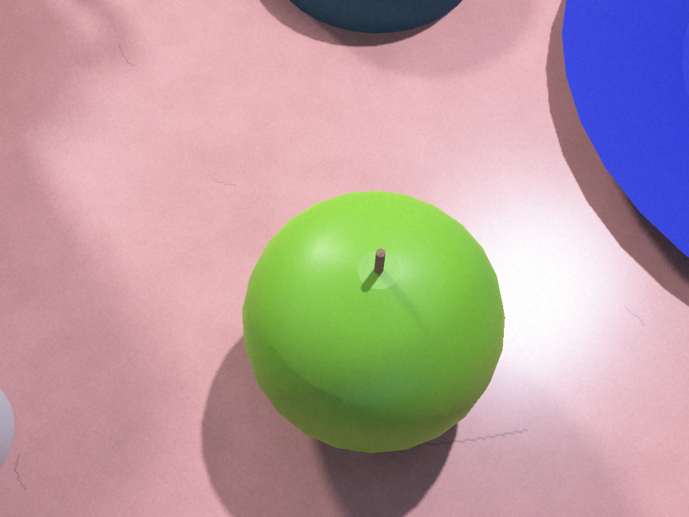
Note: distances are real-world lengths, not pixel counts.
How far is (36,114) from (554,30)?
0.712ft

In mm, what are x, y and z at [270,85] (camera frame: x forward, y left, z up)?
(337, 30, 71)

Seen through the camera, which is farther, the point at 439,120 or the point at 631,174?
the point at 439,120

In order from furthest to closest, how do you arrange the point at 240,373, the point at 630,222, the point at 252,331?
the point at 630,222
the point at 240,373
the point at 252,331

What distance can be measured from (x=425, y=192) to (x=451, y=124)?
1.32 inches

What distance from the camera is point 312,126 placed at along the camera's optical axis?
1.078ft

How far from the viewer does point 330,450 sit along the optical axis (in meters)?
0.27

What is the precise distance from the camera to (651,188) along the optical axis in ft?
0.99

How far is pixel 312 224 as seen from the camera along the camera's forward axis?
23.4 centimetres

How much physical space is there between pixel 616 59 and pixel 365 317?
0.18m

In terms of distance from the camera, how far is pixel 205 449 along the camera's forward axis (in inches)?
10.72

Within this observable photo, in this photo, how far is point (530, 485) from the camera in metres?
0.27

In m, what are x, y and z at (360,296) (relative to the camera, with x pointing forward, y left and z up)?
(0.218, -0.004, -0.010)

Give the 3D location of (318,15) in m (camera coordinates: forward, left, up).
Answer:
(0.349, 0.011, 0.103)

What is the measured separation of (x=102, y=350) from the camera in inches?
11.30

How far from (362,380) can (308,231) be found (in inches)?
1.77

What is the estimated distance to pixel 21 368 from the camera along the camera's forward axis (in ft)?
0.93

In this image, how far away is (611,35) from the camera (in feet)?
1.10

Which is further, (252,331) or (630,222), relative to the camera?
(630,222)

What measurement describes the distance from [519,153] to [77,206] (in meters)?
0.17

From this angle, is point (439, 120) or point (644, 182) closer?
point (644, 182)

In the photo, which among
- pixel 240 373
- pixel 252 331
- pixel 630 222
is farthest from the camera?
pixel 630 222
